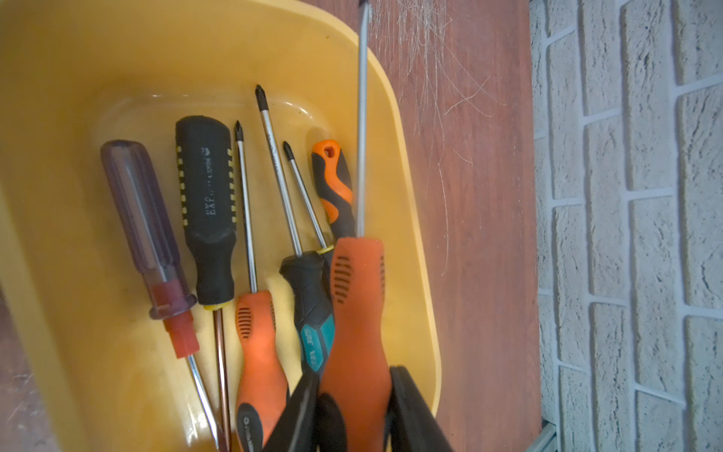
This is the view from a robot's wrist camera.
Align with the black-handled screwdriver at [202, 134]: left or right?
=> I'm going with left.
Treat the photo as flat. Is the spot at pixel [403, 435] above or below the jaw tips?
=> The spot at pixel [403, 435] appears below the jaw tips in the photo.
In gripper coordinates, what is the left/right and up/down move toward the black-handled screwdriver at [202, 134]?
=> It's 7.7 cm to the left and 7.2 cm up.
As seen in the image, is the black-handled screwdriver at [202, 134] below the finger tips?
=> No.
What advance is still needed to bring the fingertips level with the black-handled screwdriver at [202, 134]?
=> Approx. 7.0 cm.
